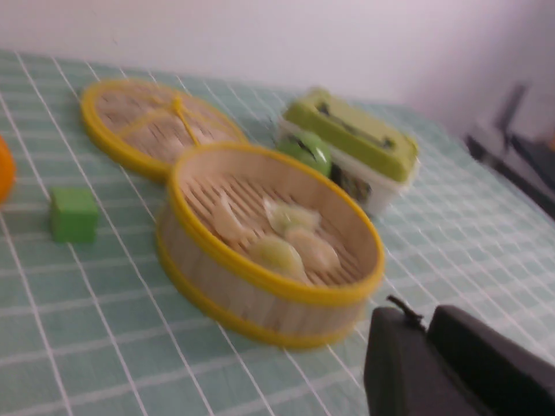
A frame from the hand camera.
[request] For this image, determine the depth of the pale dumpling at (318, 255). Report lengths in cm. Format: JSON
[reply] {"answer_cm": 50.9}
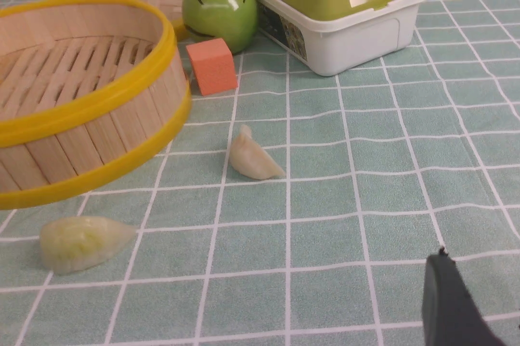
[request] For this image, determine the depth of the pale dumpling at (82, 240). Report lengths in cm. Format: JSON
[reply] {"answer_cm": 25.9}
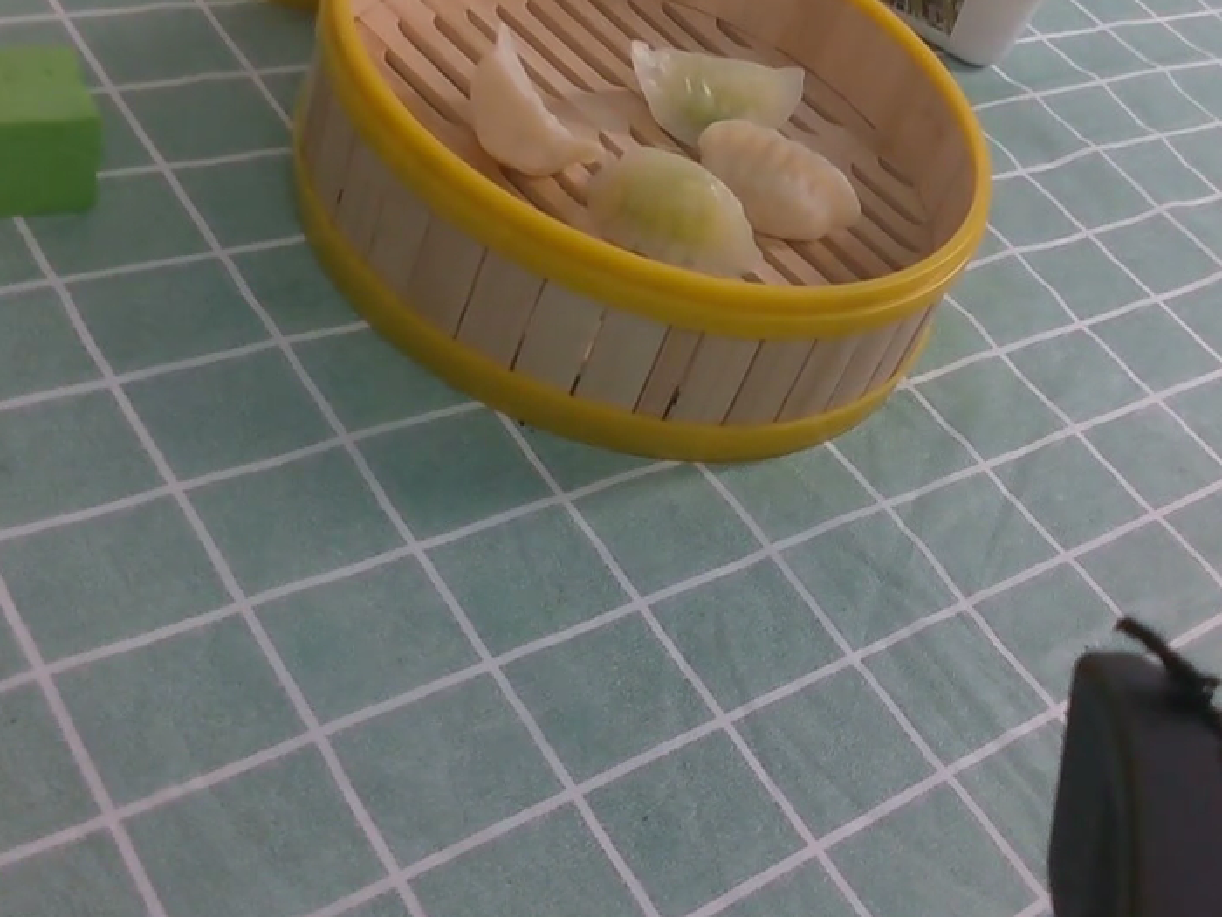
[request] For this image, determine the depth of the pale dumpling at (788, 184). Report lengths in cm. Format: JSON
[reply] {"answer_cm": 50.8}
